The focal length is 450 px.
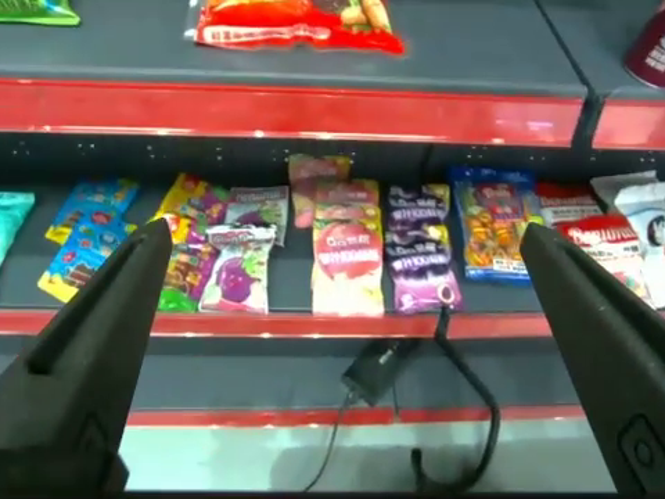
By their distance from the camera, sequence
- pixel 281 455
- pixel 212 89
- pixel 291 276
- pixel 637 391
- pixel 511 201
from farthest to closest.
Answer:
pixel 281 455 → pixel 511 201 → pixel 291 276 → pixel 212 89 → pixel 637 391

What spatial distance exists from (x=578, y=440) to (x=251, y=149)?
3.405ft

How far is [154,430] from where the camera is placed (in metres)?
1.023

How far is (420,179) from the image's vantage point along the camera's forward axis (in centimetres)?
89.4

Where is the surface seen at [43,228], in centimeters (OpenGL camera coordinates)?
(-49.6, 3.6, -75.8)

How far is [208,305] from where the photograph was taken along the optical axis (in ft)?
2.274

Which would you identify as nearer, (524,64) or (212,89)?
(212,89)

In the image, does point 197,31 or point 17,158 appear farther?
point 17,158

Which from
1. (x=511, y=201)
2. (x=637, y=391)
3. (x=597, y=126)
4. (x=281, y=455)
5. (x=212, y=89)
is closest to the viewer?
(x=637, y=391)

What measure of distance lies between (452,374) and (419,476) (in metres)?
0.243

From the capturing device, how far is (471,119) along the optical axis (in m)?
0.387

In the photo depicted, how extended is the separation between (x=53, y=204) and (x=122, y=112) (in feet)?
1.746

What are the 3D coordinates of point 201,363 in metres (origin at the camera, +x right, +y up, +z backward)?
(-0.306, -0.270, -1.044)

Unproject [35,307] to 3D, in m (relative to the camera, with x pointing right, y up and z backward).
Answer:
(-0.465, -0.091, -0.688)

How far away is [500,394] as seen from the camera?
3.579 ft

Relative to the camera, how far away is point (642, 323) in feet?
0.295

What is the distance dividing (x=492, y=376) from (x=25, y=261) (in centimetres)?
101.8

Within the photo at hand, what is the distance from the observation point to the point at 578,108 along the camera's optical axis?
39.2 cm

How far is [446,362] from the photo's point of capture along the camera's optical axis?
1117mm

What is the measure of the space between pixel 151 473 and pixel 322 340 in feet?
1.592

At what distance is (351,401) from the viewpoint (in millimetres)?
1030

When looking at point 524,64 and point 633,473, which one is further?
point 524,64

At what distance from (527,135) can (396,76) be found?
0.409 ft
